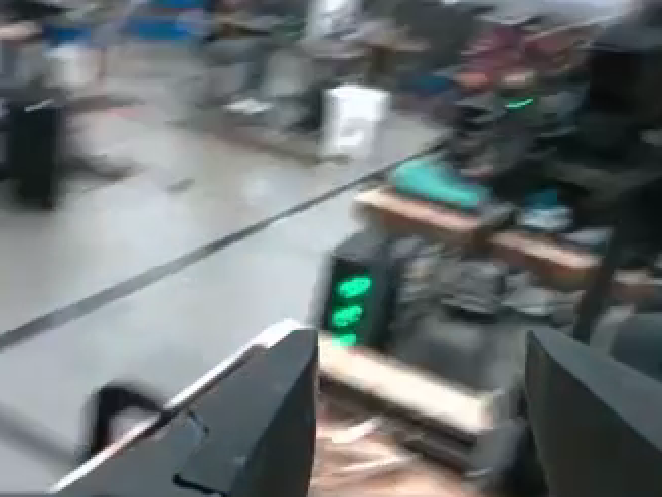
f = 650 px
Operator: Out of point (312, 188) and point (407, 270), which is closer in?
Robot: Point (407, 270)
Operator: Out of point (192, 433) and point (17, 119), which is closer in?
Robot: Point (192, 433)
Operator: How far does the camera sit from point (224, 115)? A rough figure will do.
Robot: ~589 centimetres
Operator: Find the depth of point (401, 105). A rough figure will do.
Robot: ~551 centimetres
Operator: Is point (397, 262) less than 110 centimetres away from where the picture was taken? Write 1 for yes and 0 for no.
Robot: 0
